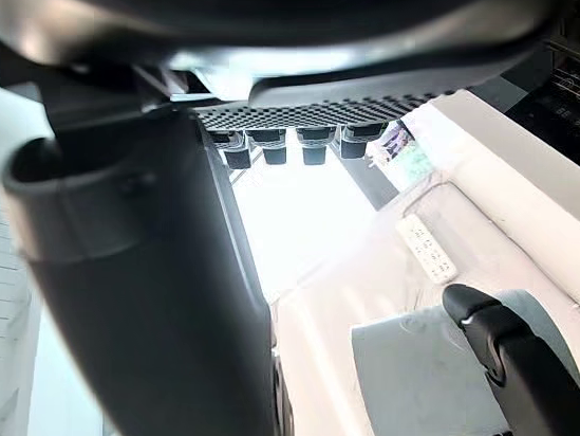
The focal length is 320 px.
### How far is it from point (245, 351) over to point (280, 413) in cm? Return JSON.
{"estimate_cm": 2.7}

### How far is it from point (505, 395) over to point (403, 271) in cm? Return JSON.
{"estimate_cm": 85.4}

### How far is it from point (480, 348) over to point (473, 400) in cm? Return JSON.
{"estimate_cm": 3.4}

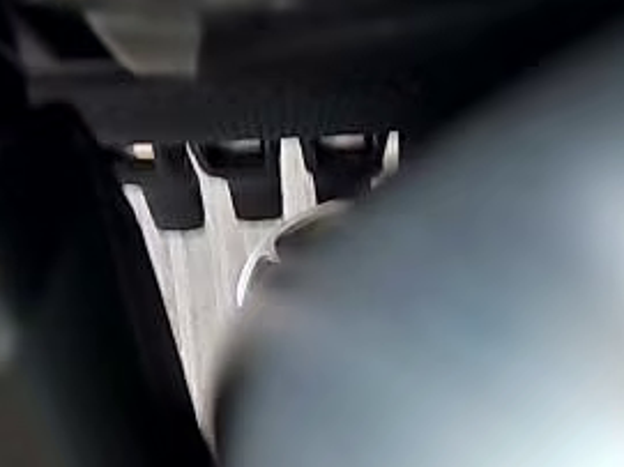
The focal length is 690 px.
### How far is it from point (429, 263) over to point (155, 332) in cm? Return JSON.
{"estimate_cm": 2.6}

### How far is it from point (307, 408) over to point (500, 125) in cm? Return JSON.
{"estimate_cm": 3.1}

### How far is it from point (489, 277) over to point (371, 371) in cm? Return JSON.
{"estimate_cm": 1.3}

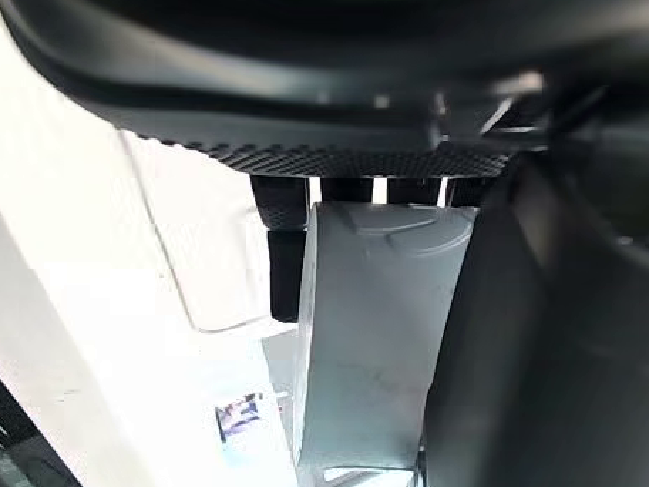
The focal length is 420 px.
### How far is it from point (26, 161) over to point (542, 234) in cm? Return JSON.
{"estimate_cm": 26.5}

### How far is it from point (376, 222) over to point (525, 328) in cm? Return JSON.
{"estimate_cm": 5.4}

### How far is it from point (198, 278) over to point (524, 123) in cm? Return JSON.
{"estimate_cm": 86.5}

